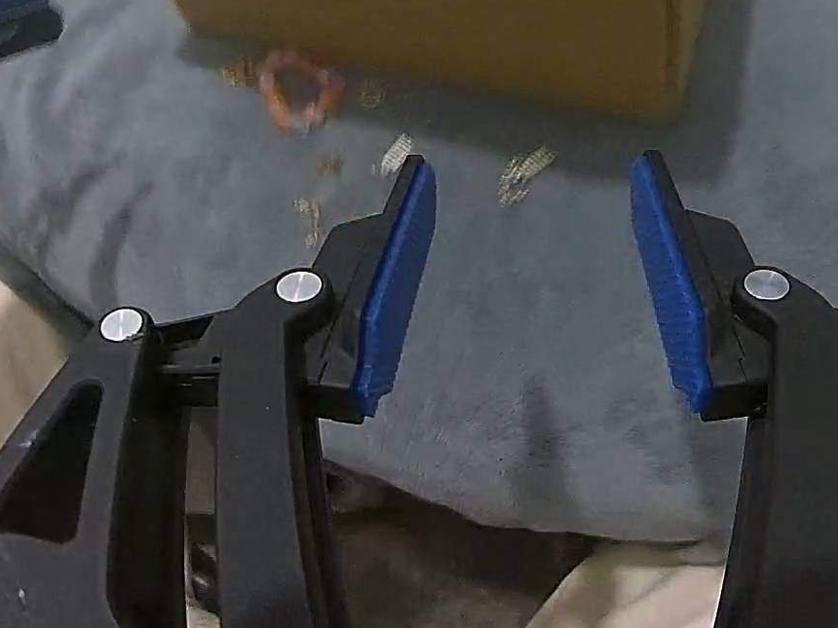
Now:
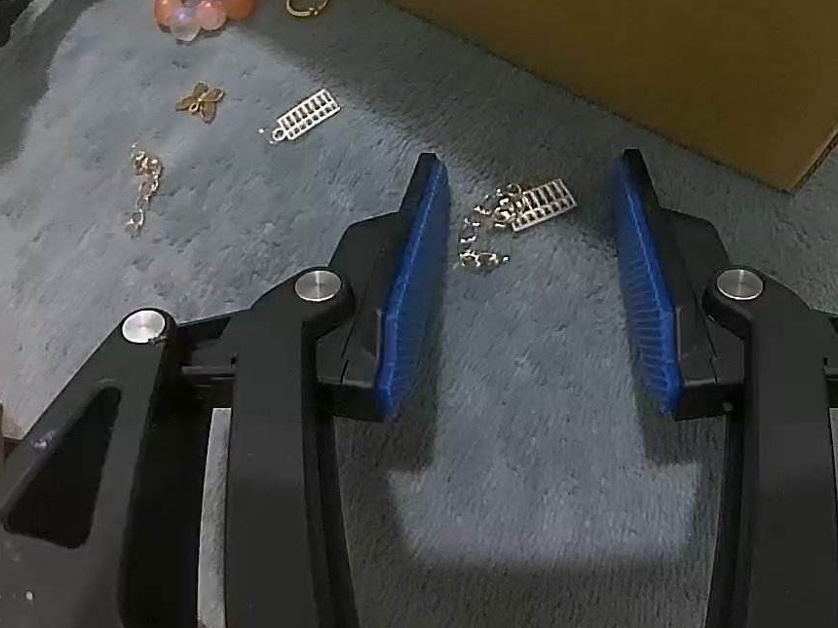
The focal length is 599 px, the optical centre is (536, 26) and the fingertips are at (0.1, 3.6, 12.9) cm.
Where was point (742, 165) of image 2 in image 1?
[649, 116]
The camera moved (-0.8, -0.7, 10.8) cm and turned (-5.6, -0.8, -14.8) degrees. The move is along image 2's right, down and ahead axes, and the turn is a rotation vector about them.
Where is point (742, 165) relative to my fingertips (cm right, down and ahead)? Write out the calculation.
Match in image 1: (649, 116)
Lens distortion: too large to triangulate
Depth by eye ≈ 11.9 cm
Right of the camera ≈ 4.3 cm
Down from the camera ≈ 2.9 cm
Offset = (right, down, depth) - fingertips = (4.3, 2.9, 11.9) - (0.1, 3.6, 12.9) = (4.2, -0.7, -1.0) cm
Between the fingers? maybe
